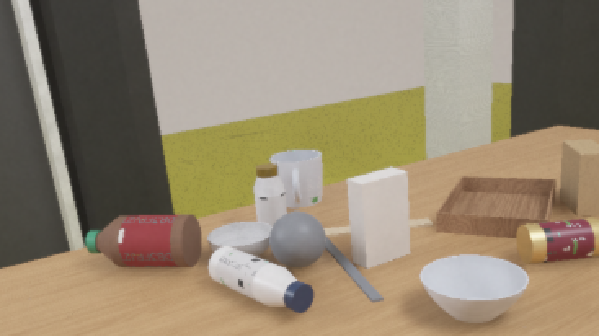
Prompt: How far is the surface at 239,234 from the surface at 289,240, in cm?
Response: 14

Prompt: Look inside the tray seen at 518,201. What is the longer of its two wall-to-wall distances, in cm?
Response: 17

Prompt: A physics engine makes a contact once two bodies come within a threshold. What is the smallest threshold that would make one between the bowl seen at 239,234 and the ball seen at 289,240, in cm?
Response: 1

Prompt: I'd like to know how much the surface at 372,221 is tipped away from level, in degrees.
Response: 90

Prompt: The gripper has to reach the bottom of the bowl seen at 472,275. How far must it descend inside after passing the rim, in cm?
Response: 3

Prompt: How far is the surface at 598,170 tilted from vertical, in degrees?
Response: 0

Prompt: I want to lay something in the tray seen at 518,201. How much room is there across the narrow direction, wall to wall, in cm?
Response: 13

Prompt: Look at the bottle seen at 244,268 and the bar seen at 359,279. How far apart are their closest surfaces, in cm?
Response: 6

